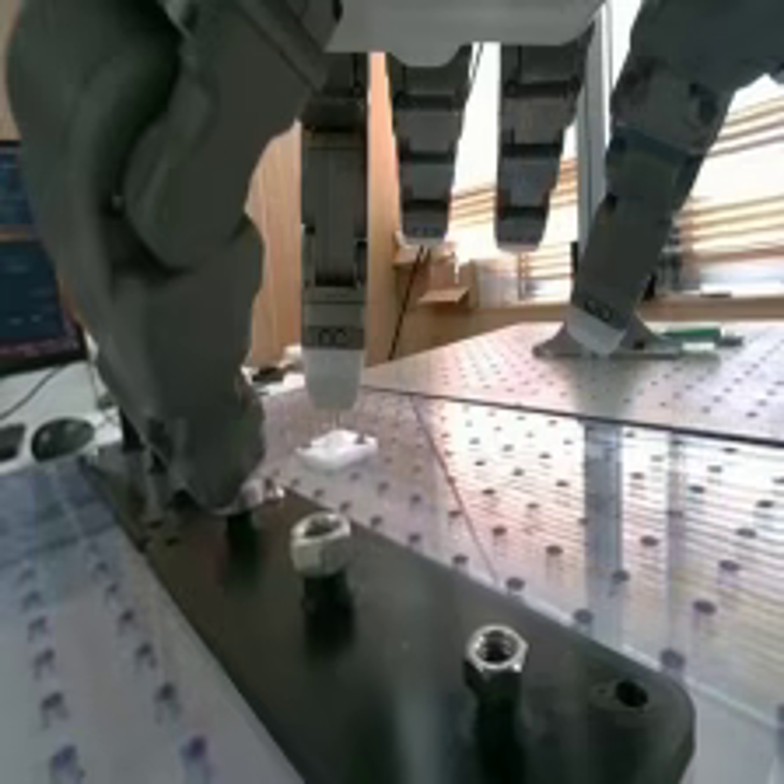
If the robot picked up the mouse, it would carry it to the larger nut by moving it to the right in the frame.
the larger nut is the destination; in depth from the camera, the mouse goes closer
